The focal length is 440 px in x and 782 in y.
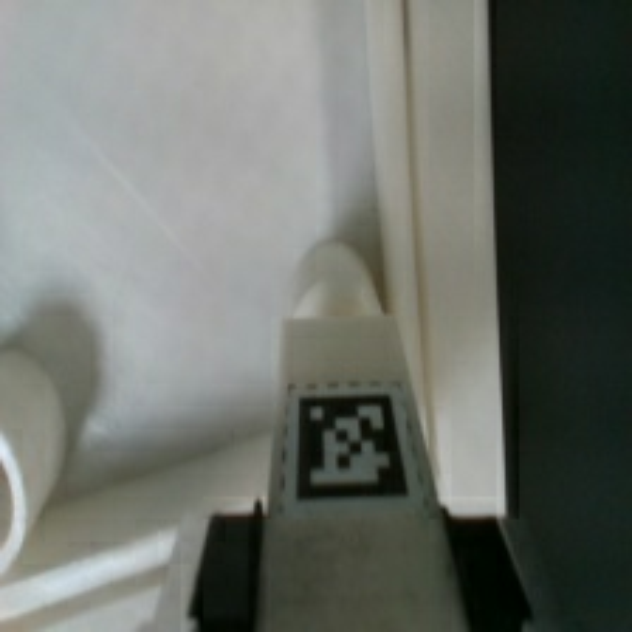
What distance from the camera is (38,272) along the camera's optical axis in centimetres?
15.0

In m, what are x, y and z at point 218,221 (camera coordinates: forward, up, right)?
(0.150, 0.017, -0.034)

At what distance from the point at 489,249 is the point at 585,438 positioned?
0.260ft

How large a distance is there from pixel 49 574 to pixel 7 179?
0.238 feet

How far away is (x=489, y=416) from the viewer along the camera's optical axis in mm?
138

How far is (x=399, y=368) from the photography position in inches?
3.97

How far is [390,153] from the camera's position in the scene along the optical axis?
12.4 centimetres

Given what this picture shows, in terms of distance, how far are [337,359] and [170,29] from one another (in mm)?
83

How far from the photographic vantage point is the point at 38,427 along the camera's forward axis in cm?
14.5

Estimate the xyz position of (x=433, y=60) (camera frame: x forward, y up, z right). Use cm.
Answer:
(11.9, 3.8, 3.0)

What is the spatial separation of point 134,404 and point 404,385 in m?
0.10

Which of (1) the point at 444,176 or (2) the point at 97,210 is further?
(2) the point at 97,210

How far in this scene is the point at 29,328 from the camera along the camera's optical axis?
15.2 centimetres

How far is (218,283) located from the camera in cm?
15.3

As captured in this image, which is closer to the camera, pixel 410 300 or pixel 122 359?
pixel 410 300

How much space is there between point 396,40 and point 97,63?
0.09 metres

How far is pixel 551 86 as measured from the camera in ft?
0.49

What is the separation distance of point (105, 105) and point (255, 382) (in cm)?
7.0

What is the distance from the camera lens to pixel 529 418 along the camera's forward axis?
0.558 ft

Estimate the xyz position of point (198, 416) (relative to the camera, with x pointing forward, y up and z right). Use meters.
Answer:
(0.161, -0.021, -0.044)
